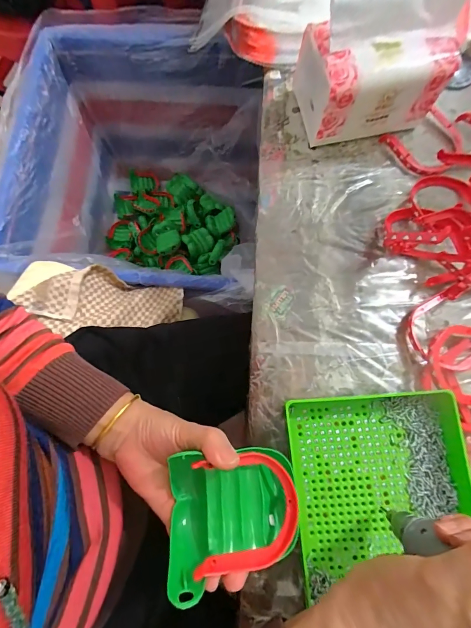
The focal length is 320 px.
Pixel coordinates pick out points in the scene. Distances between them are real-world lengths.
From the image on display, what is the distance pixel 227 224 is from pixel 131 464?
2.719 feet

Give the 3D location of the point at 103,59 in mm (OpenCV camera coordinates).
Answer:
(-318, -608, 768)

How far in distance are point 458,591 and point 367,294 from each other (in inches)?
9.58

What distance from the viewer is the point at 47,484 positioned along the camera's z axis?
9.77 inches

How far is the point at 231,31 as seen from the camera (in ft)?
1.328

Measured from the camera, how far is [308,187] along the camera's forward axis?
1.225 feet

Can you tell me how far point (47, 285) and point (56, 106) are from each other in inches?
19.70

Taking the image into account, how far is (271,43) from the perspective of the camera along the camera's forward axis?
0.394 m

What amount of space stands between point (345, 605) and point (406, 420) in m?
0.162

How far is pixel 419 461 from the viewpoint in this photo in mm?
301

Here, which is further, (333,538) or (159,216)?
(159,216)

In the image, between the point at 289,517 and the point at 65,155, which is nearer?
the point at 289,517

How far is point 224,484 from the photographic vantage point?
0.257 m

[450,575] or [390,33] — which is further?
[390,33]

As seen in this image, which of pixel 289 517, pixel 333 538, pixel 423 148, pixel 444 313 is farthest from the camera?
pixel 423 148

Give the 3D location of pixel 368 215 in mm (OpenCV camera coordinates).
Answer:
(148, -110, 363)

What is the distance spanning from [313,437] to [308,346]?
3.52 inches

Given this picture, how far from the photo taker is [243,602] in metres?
0.296

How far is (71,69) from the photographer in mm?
813

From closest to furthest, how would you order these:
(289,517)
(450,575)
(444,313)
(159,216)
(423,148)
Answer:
(450,575) < (289,517) < (444,313) < (423,148) < (159,216)

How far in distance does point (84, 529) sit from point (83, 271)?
0.424 metres

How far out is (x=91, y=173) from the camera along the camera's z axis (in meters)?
0.942

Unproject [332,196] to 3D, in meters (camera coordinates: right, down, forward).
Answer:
(0.110, -0.134, 0.371)
